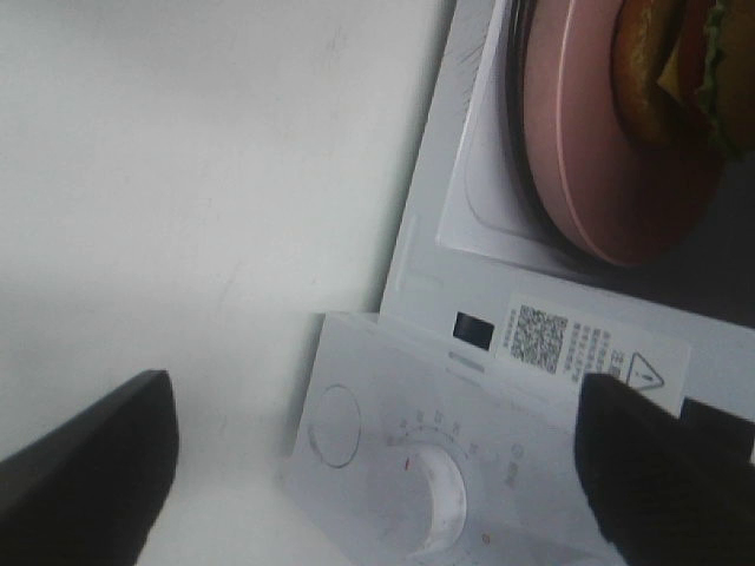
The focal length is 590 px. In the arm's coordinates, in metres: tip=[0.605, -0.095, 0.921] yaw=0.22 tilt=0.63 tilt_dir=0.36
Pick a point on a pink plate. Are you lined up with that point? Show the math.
Pink plate: at (622, 199)
Going straight down, the gripper lands at: (138, 243)
Offset right in the image ≈ 0.253 m
Offset up in the image ≈ 0.004 m
Image right, in the arm's axes = (cos(yaw), sin(yaw)) = (cos(0.22), sin(0.22)) = (0.976, 0.218)
Image up, in the arm's axes = (-sin(yaw), cos(yaw)) = (-0.218, 0.976)
Move = offset right × image right + offset up × image up = 0.253 × (0.976, 0.218) + 0.004 × (-0.218, 0.976) = (0.246, 0.059) m
New position = tip + move = (0.605, -0.095) + (0.246, 0.059) = (0.851, -0.036) m
Length of the move = √(0.246² + 0.059²) = 0.253 m
Lined up (within 0.02 m)? 0.253 ≥ 0.02, so no
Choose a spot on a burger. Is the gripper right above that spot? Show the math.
Burger: at (682, 56)
Going straight down, the gripper lands at: (138, 243)
Offset right in the image ≈ 0.243 m
Offset up in the image ≈ 0.081 m
Image right, in the arm's axes = (cos(yaw), sin(yaw)) = (cos(0.22), sin(0.22)) = (0.976, 0.218)
Image up, in the arm's axes = (-sin(yaw), cos(yaw)) = (-0.218, 0.976)
Move = offset right × image right + offset up × image up = 0.243 × (0.976, 0.218) + 0.081 × (-0.218, 0.976) = (0.220, 0.132) m
New position = tip + move = (0.605, -0.095) + (0.220, 0.132) = (0.825, 0.037) m
Length of the move = √(0.220² + 0.132²) = 0.257 m
Lined up (within 0.02 m)? 0.257 ≥ 0.02, so no
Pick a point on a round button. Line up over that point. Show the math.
Round button: at (336, 423)
Going straight down, the gripper lands at: (138, 243)
Offset right in the image ≈ 0.070 m
Offset up in the image ≈ -0.089 m
Image right, in the arm's axes = (cos(yaw), sin(yaw)) = (cos(0.22), sin(0.22)) = (0.976, 0.218)
Image up, in the arm's axes = (-sin(yaw), cos(yaw)) = (-0.218, 0.976)
Move = offset right × image right + offset up × image up = 0.070 × (0.976, 0.218) + (-0.089) × (-0.218, 0.976) = (0.088, -0.072) m
New position = tip + move = (0.605, -0.095) + (0.088, -0.072) = (0.693, -0.167) m
Length of the move = √(0.088² + (-0.072)²) = 0.114 m
Lined up before moving (within 0.02 m)? 0.114 ≥ 0.02, so no
